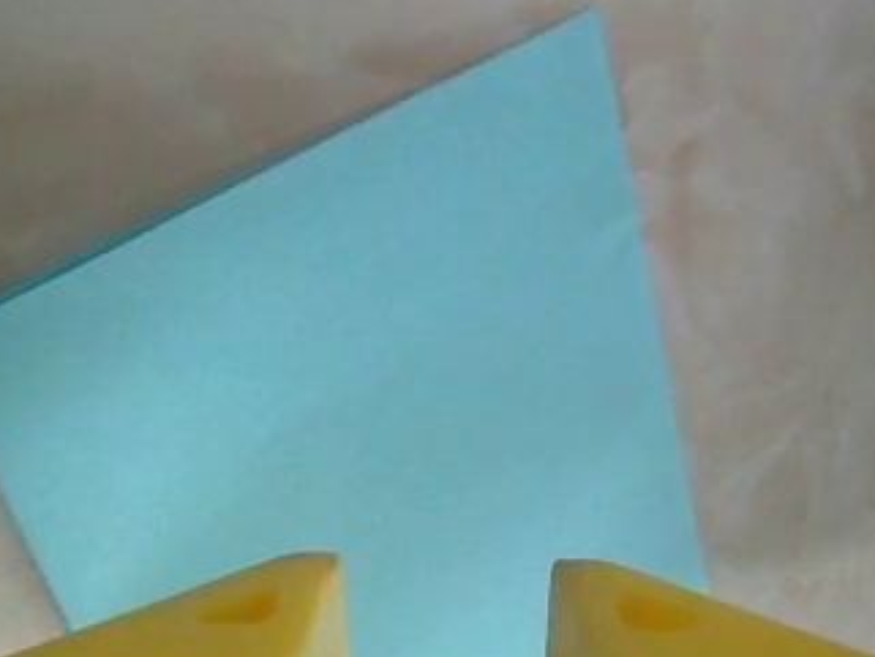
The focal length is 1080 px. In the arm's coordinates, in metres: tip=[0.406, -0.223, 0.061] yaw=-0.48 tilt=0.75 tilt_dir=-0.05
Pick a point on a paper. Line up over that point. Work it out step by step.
Paper: at (382, 358)
Going straight down, the gripper lands at: (207, 459)
Gap right in the image ≈ 0.025 m
Gap up in the image ≈ 0.008 m
Image right, in the arm's axes = (cos(yaw), sin(yaw)) = (cos(-0.48), sin(-0.48)) = (0.887, -0.462)
Image up, in the arm's axes = (-sin(yaw), cos(yaw)) = (0.462, 0.887)
Move = gap right * image right + gap up * image up = 0.025 * (0.887, -0.462) + 0.008 * (0.462, 0.887) = (0.026, -0.004) m
Target = tip + move = (0.406, -0.223) + (0.026, -0.004) = (0.432, -0.227) m
Distance to move = sqrt(0.026^2 + (-0.004)^2) = 0.026 m
Lined up before the move (within 0.02 m)? 0.026 >= 0.02, so no
